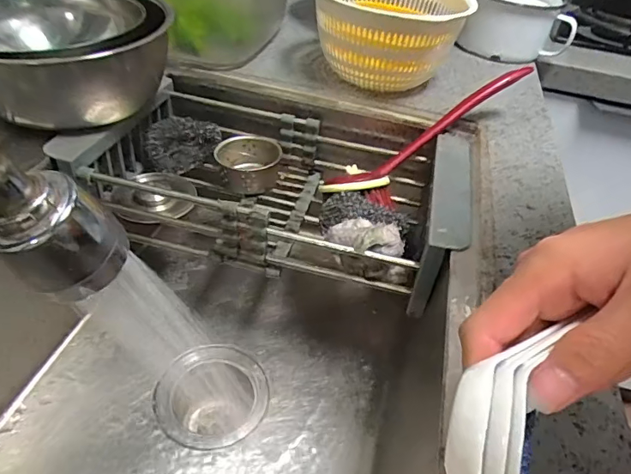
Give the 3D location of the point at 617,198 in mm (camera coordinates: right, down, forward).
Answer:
(531, -67, 850)

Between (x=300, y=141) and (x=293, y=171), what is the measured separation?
0.131 feet

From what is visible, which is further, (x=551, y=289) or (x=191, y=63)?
(x=191, y=63)

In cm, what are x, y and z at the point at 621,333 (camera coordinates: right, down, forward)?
(11.1, 3.5, 17.6)

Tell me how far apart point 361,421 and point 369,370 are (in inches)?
2.28

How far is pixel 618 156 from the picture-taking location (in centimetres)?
81.2

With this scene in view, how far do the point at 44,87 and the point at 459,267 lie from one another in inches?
15.48

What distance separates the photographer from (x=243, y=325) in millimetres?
544

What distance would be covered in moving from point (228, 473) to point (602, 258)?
35.7 centimetres

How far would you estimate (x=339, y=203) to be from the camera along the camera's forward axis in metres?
0.47

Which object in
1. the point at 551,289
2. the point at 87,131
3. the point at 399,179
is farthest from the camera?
the point at 399,179

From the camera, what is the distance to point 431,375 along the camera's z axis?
0.50m

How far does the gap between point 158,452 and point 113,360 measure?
10.7 cm

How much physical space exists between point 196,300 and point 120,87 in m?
0.24

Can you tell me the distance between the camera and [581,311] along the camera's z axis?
20.4cm

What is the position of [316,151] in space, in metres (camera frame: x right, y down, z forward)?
(0.002, -0.100, 0.570)

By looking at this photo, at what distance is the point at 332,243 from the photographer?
1.394ft

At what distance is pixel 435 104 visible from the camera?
0.59 meters

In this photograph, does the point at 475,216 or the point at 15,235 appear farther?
the point at 475,216

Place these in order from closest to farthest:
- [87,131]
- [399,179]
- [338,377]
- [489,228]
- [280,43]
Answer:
[489,228], [87,131], [338,377], [399,179], [280,43]

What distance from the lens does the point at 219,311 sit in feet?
1.83

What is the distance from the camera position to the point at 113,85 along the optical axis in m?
0.46

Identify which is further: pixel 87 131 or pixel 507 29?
pixel 507 29
